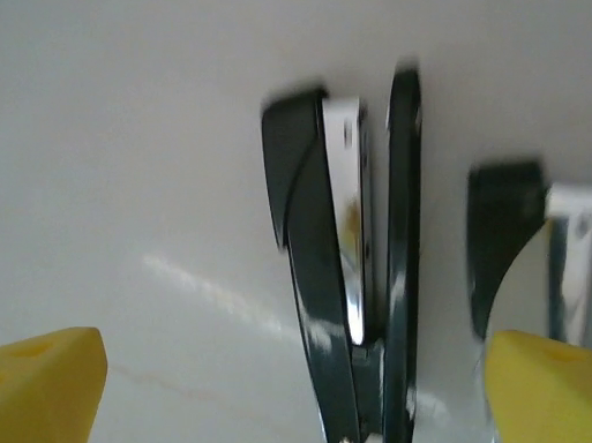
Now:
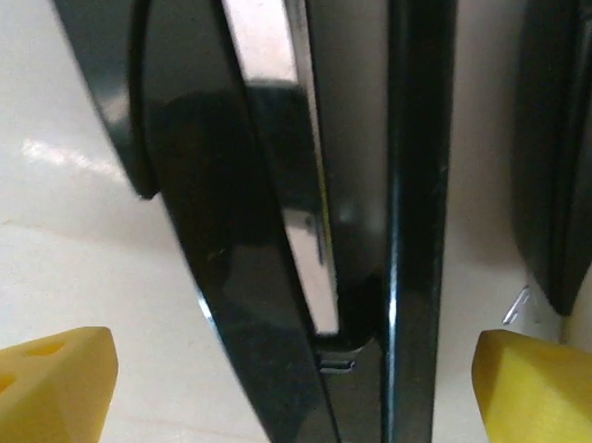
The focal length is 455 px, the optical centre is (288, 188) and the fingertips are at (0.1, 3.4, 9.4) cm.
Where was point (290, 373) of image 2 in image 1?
[335, 361]
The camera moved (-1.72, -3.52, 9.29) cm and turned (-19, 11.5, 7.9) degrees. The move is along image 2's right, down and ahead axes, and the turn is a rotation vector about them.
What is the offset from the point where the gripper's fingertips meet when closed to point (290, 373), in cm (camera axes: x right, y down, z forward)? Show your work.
Same point in image 1: (335, 361)
Lens distortion: small
Corrected for the turn = (335, 361) rotated by (19, -11.5, -7.9) degrees = (255, 201)
Shift in y = 201 - 373 = -172 px
Pixels from centre = 201 - 188 = 13 px
Depth = (focal length * move down - pixels from centre * move ahead) / shift = (455 * (-3.52) - 13 * 9.29) / (-172) = (-1601.6 - 120.77) / (-172) = -1722.37 / (-172) = 10.0 cm
Right of the camera = (x - centre x) * depth / focal length = (290 - 288) * 10.0 / 455 = 0.0 cm
Down from the camera = (y - centre y) * depth / focal length = (373 - 188) * 10.0 / 455 = 4.1 cm
From the fingertips = (right, down, depth) - fingertips = (0.0, 4.1, 10.0) - (0.1, 3.4, 9.4) = (-0.1, 0.7, 0.6) cm
Between the fingers? yes
